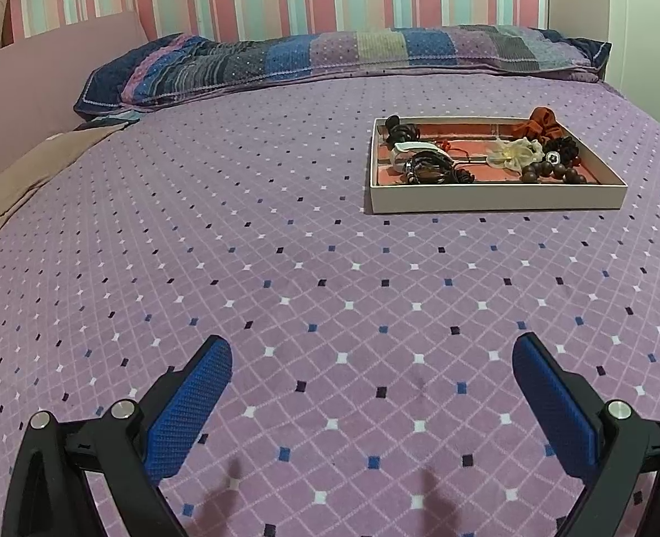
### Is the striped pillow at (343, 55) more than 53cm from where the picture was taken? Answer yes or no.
yes

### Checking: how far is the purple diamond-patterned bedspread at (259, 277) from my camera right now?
31.0cm

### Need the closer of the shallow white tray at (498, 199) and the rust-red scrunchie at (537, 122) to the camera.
the shallow white tray

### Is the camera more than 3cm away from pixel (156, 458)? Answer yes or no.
yes

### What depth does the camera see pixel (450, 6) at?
124.6cm

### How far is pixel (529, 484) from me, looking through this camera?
14.1cm

